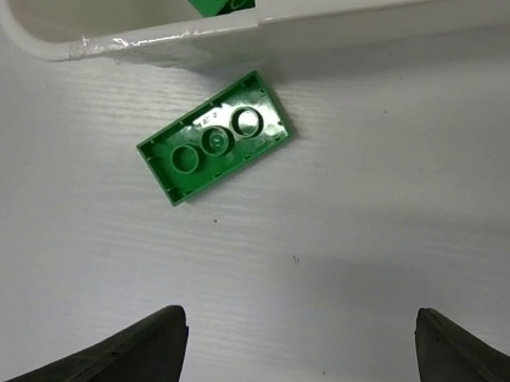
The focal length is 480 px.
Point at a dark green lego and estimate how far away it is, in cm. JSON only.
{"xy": [242, 123], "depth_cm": 21.4}
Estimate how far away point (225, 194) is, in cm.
22.7
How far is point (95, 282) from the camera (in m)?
0.243
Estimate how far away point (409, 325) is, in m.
0.237
